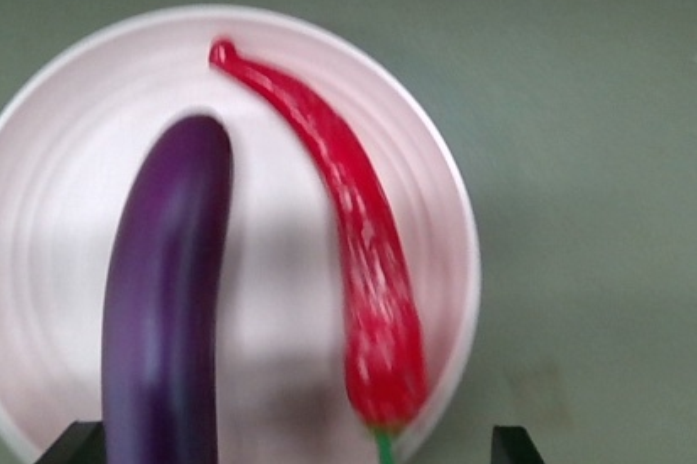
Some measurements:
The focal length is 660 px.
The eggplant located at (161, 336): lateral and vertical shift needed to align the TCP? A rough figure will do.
You'd go 5cm to the left and 1cm up.

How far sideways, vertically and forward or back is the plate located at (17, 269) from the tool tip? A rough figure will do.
Go 12cm to the left, 2cm up and 10cm forward.

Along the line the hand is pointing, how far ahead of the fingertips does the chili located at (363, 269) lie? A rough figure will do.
Around 9cm forward.

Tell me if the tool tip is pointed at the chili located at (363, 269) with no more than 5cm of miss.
yes

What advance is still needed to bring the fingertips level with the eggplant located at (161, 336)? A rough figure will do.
6cm.

